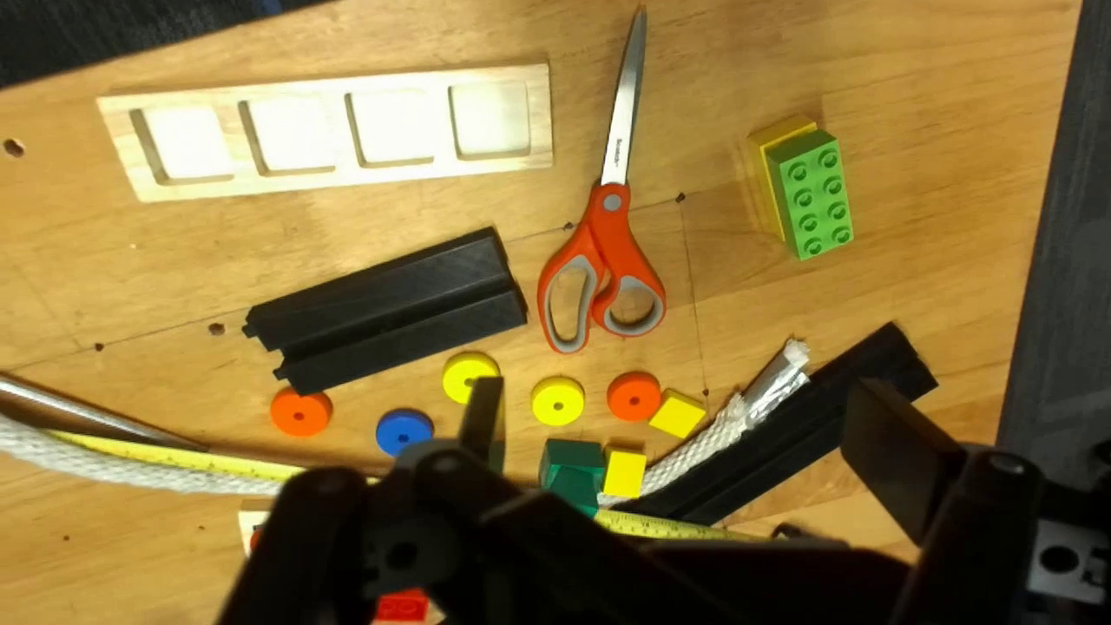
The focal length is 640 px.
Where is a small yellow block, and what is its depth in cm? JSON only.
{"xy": [624, 472], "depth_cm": 46.1}
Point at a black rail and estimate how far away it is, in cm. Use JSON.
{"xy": [390, 313], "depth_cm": 38.4}
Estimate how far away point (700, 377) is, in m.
0.450
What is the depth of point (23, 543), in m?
0.460
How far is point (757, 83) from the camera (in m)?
0.346
